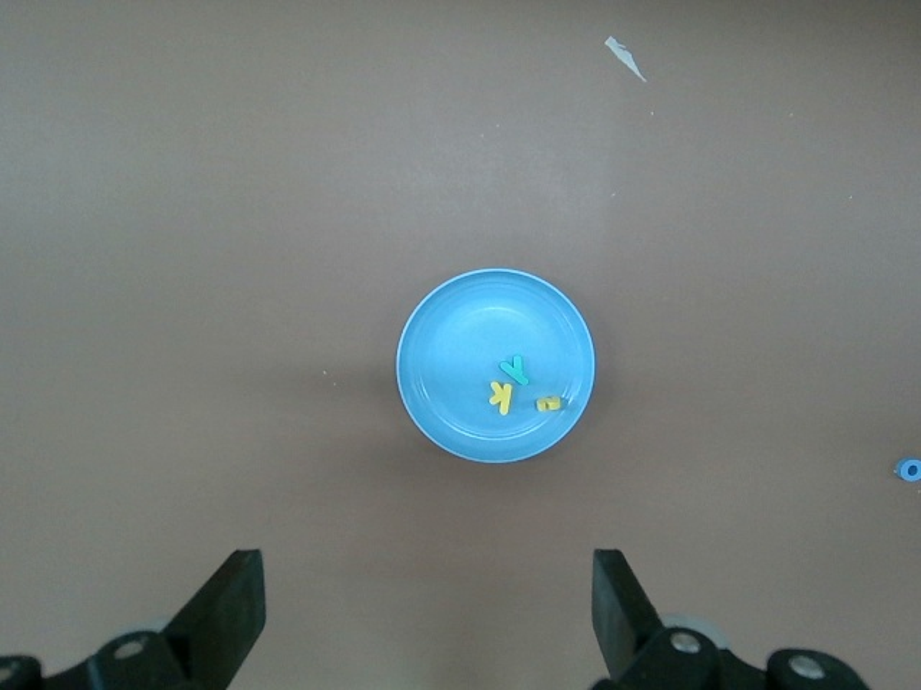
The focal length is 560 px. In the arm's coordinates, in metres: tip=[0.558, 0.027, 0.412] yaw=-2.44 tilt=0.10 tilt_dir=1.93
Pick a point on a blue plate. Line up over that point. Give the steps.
Blue plate: at (491, 316)
Going straight down, the gripper lands at: (469, 337)
Offset right in the picture ≈ 0.023 m
Offset up in the picture ≈ 0.020 m
Picture right, in the arm's axes = (cos(yaw), sin(yaw)) = (cos(-2.44), sin(-2.44)) = (-0.764, -0.645)
Picture up, in the arm's axes = (-sin(yaw), cos(yaw)) = (0.645, -0.764)
Move = offset right × picture right + offset up × picture up = 0.023 × (-0.764, -0.645) + 0.020 × (0.645, -0.764) = (-0.005, -0.030) m
Target = tip + move = (0.558, 0.027) + (-0.005, -0.030) = (0.553, -0.003) m
Distance to move = √((-0.005)² + (-0.030)²) = 0.030 m
Lined up already (within 0.02 m)? 0.030 ≥ 0.02, so no
